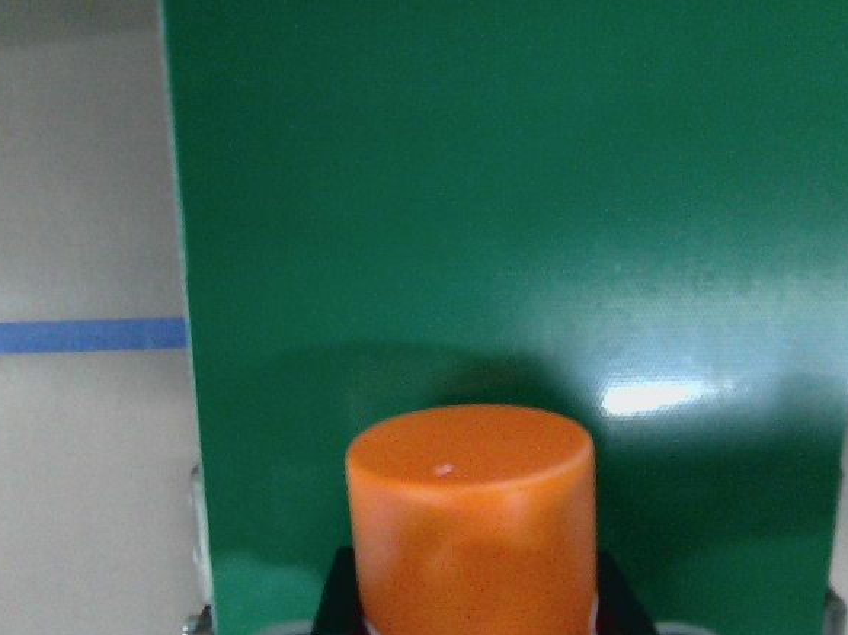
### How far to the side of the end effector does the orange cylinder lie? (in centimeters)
left: 0.4

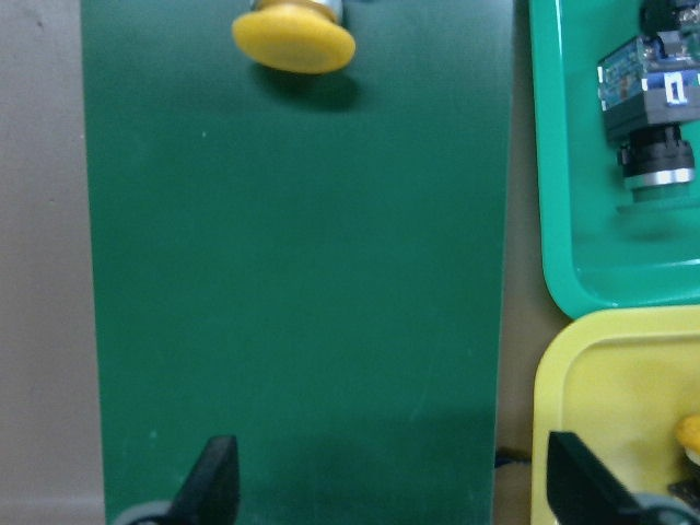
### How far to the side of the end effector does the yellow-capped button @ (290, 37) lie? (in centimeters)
left: 3.0

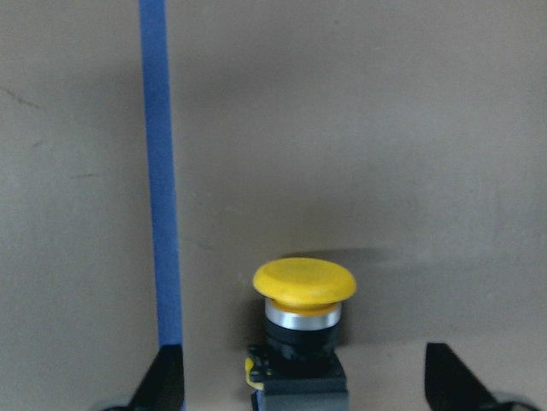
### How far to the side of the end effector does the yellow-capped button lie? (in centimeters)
left: 0.3

